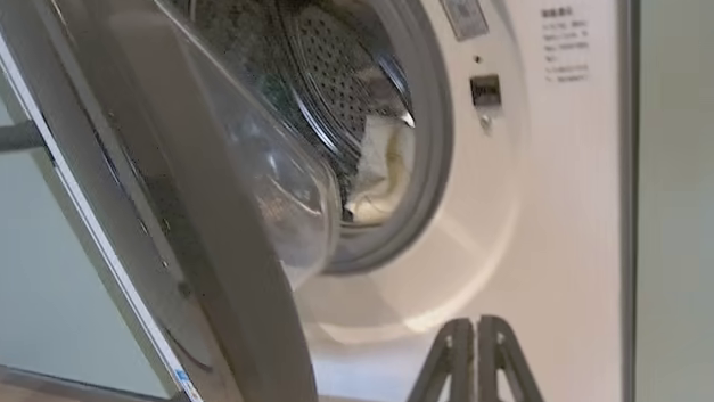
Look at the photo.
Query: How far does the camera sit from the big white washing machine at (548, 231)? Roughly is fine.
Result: About 17 in from the camera.
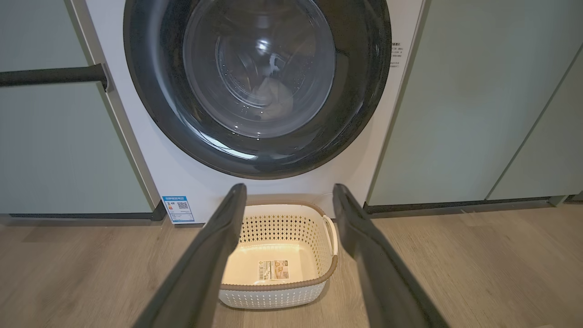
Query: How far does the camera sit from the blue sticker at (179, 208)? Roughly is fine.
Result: About 26 in from the camera.
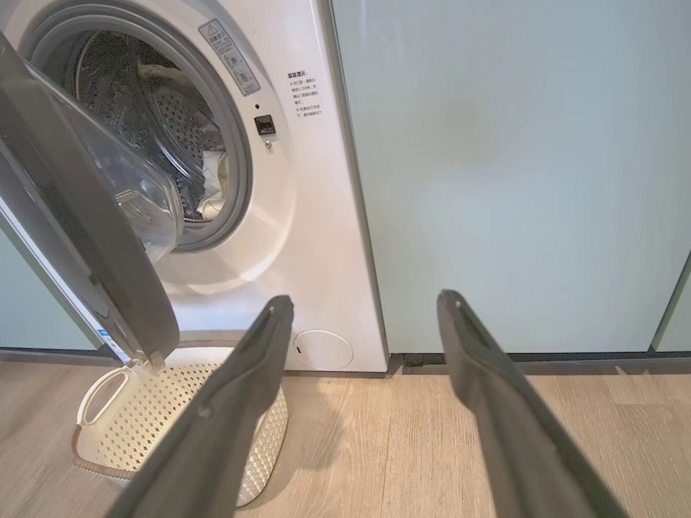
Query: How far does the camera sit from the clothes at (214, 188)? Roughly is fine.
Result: About 25 in from the camera.
